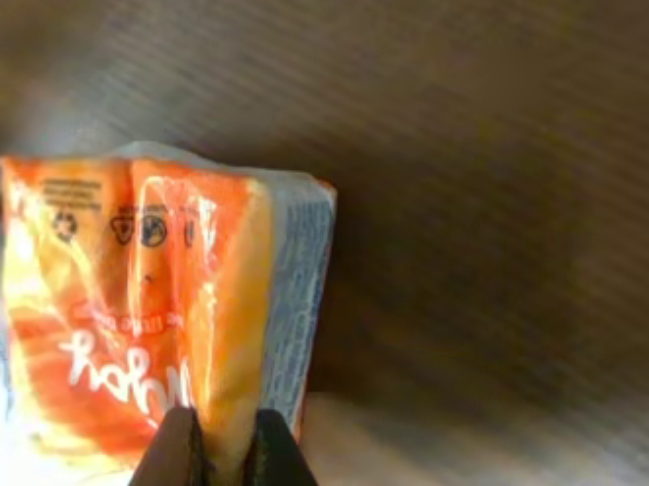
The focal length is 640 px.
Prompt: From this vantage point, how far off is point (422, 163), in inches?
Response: 3.9 inches.

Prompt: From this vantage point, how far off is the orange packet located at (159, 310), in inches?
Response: 3.5 inches.

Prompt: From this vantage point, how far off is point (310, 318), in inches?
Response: 4.1 inches.

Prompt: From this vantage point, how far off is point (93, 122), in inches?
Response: 4.7 inches.

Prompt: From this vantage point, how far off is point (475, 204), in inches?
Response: 3.8 inches.

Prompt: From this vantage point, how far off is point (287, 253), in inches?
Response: 3.6 inches.

